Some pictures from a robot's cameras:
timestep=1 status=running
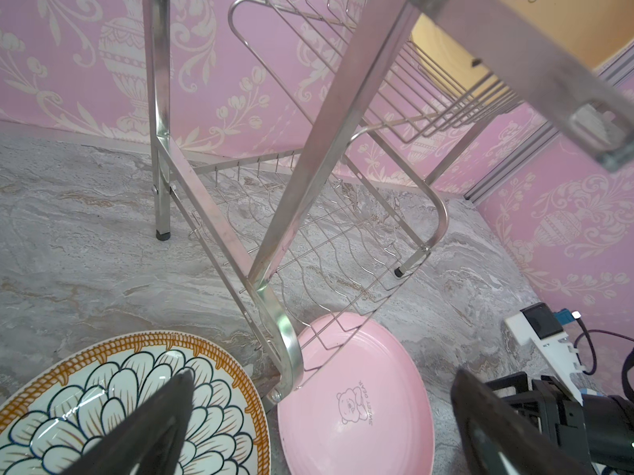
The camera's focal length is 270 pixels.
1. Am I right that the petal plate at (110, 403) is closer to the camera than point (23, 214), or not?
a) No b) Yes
b)
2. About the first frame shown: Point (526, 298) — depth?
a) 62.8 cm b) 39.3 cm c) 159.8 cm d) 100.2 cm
a)
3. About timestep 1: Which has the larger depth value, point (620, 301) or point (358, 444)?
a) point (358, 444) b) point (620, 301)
b)
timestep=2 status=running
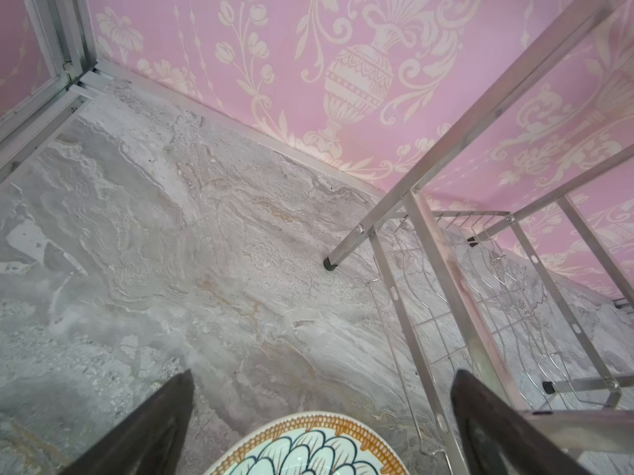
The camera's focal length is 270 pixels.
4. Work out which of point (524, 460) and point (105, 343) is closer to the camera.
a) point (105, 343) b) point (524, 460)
b)
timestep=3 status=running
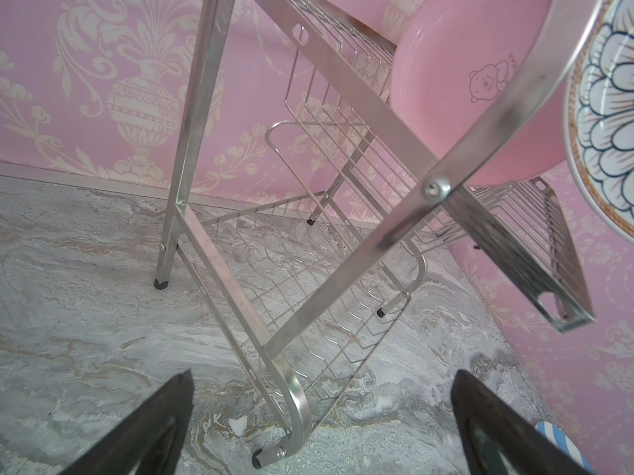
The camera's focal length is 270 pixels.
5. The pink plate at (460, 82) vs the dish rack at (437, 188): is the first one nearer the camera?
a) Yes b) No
b)
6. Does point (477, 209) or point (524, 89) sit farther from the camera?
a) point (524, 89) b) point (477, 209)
b)
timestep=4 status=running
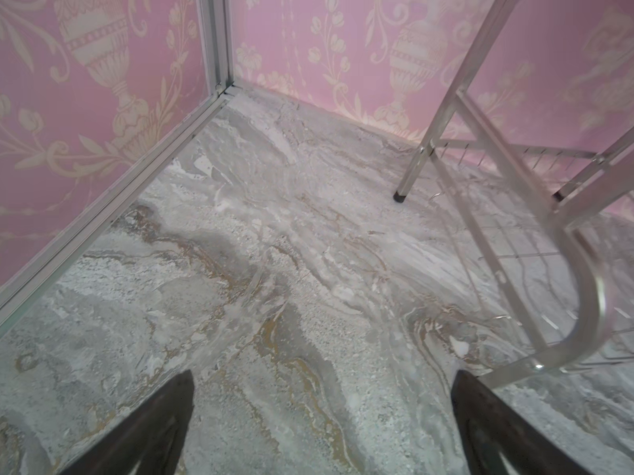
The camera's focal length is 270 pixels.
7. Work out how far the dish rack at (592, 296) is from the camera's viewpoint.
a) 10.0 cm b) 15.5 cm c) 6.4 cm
b)
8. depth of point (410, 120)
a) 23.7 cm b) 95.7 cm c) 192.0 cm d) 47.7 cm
d)
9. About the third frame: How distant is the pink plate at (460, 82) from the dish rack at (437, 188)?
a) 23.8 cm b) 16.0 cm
a)
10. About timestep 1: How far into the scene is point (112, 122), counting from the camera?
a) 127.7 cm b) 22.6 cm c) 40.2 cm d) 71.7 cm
c)
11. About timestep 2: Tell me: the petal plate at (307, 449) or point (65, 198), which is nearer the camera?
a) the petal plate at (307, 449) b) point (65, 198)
a)
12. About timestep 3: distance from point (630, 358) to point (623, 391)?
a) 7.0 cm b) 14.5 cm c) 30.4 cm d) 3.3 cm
a)
